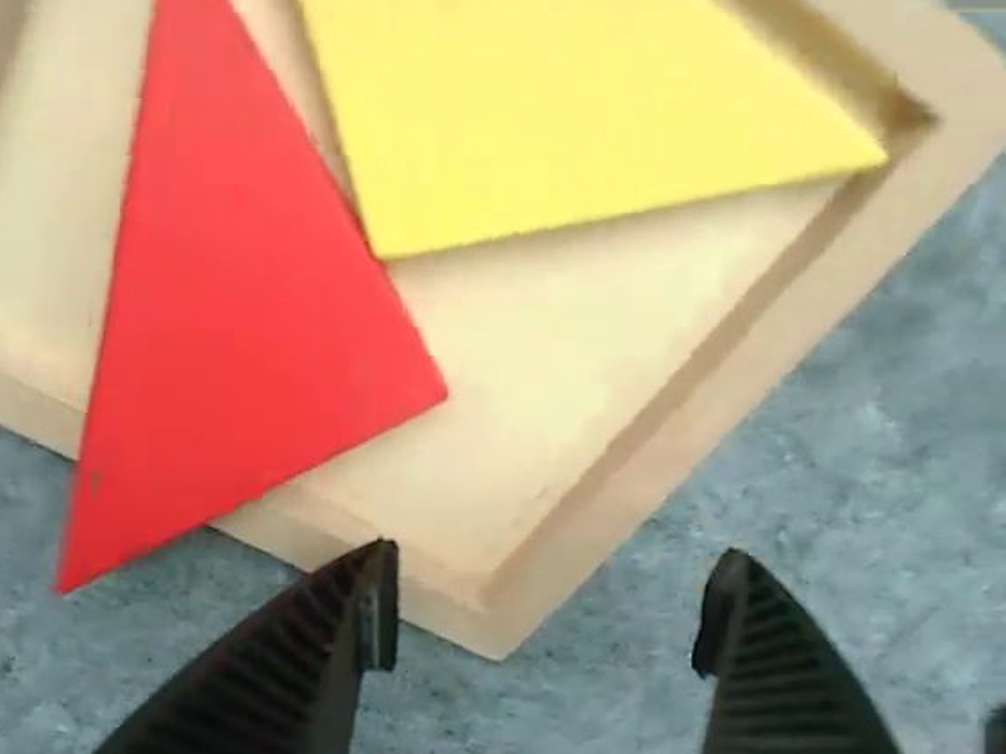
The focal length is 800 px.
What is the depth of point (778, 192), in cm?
11.0
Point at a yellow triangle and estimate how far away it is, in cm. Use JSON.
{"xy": [560, 92], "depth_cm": 9.9}
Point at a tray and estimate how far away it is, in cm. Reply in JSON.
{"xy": [703, 415], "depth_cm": 12.3}
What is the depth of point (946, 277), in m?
0.12
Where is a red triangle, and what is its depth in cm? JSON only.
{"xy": [231, 322], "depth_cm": 11.3}
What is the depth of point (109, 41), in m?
0.10
